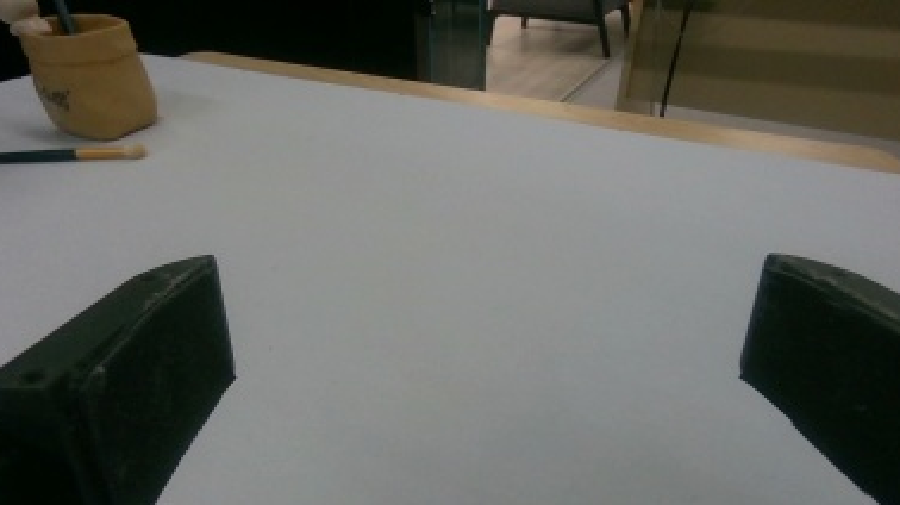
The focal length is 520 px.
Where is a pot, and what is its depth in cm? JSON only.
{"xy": [89, 77], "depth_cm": 37.8}
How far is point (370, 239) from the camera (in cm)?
28.8
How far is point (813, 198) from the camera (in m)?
0.310
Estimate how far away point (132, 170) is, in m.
0.364
